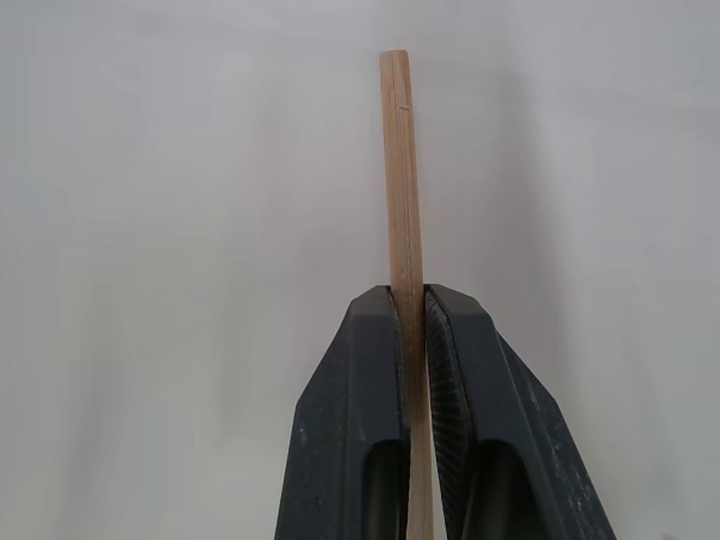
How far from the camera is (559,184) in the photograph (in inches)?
6.07

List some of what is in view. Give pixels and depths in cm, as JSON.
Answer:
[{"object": "single wooden chopstick", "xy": [398, 180], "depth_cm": 10.1}]

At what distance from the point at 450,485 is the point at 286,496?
27 millimetres

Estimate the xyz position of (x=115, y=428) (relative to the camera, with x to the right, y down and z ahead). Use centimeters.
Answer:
(-6.2, 4.0, 12.0)

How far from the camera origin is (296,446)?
0.199 feet

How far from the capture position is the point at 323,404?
65mm

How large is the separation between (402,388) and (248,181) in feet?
0.327

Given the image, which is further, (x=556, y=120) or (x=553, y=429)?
(x=556, y=120)

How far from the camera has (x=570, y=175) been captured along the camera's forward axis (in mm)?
155

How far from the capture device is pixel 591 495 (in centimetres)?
5.7

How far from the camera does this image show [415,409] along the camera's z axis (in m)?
0.089

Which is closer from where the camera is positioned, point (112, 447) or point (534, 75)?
point (112, 447)

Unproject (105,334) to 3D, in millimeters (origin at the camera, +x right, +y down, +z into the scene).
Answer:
(-69, 18, 128)

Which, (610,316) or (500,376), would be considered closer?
(500,376)

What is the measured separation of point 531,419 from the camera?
63 mm

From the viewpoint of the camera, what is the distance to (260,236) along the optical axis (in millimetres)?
140

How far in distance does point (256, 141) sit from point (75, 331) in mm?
76
